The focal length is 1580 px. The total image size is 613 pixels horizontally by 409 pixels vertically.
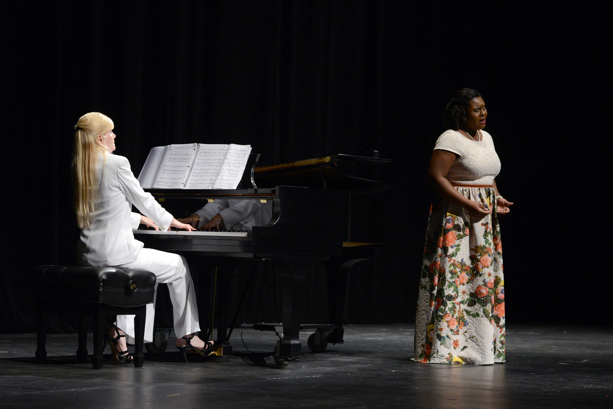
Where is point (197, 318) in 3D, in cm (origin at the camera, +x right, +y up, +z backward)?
(-56, -59, -809)

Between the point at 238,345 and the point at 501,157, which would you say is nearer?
the point at 238,345

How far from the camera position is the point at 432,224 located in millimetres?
8375

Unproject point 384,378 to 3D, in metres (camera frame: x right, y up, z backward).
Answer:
(0.35, -0.79, -7.14)

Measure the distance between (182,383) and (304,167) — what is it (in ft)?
7.96

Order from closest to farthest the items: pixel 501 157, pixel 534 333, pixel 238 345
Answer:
1. pixel 238 345
2. pixel 534 333
3. pixel 501 157

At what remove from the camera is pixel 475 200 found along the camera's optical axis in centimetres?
814

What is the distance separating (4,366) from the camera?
7.46 meters

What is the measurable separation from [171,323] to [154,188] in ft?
13.3

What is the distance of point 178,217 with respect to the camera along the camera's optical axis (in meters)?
8.75

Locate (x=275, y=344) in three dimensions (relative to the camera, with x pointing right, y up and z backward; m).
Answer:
(-0.21, -0.94, -10.55)

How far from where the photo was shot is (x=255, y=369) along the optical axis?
7.66 metres

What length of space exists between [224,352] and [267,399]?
2.86m

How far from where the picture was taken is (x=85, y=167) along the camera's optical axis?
7574 millimetres

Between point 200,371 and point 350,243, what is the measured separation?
186cm

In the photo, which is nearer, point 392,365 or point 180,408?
point 180,408

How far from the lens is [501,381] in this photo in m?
7.06

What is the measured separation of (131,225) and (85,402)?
246cm

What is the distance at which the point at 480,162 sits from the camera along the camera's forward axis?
8180 mm

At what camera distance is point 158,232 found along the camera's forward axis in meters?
8.16

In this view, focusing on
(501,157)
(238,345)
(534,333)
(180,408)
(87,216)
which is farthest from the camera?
(501,157)

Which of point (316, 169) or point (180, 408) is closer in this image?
point (180, 408)

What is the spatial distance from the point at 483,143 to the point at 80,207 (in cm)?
220
